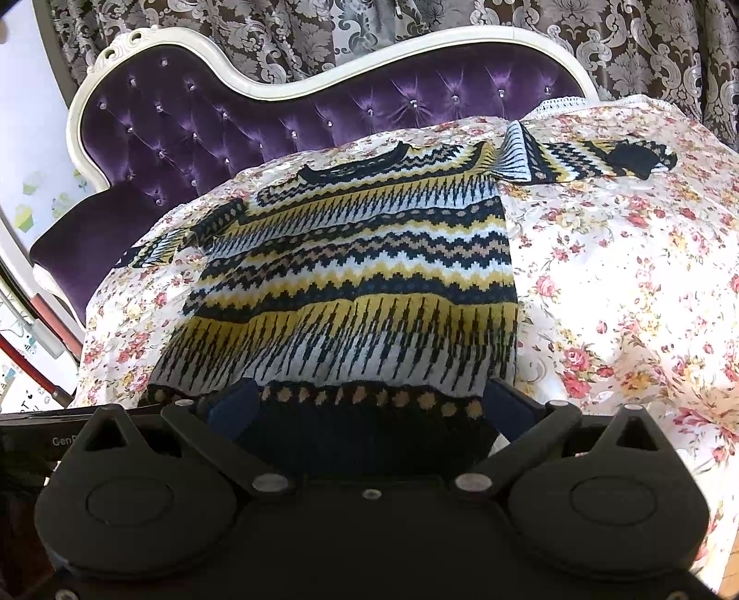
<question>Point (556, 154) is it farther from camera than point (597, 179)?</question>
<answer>yes</answer>
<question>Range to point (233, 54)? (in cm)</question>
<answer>60.1</answer>
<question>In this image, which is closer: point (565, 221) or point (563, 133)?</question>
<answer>point (565, 221)</answer>
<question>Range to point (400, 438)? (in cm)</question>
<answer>18.6</answer>
